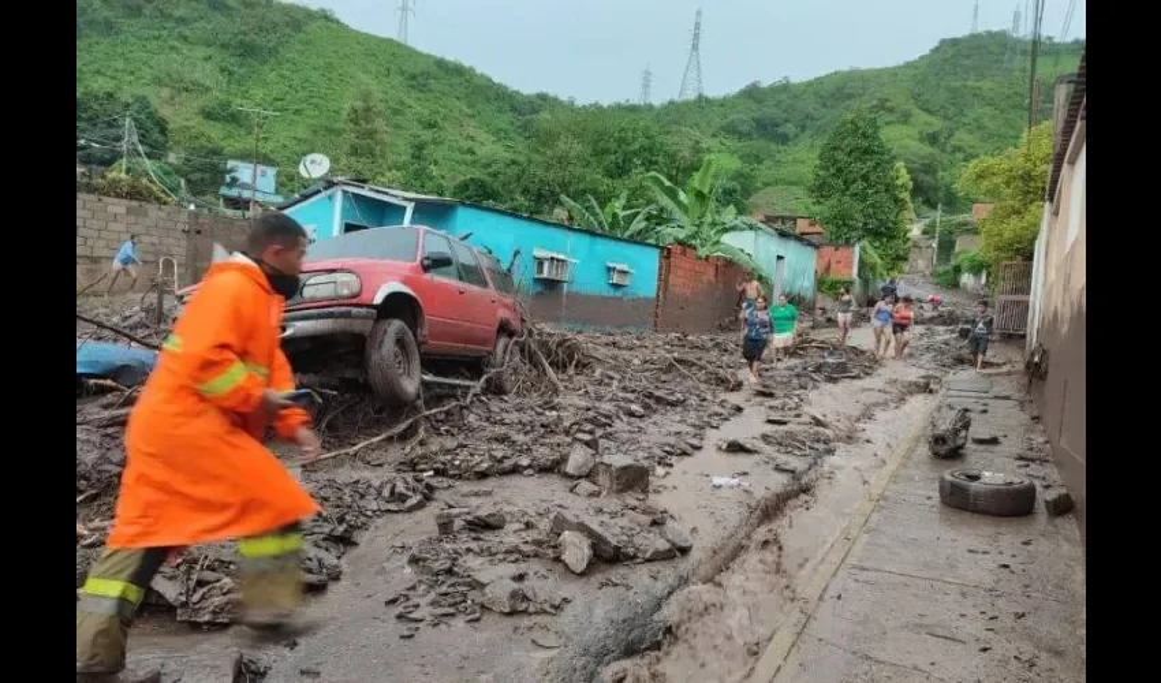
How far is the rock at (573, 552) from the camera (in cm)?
448.8
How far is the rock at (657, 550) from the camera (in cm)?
480.1
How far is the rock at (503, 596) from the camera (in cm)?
398.8
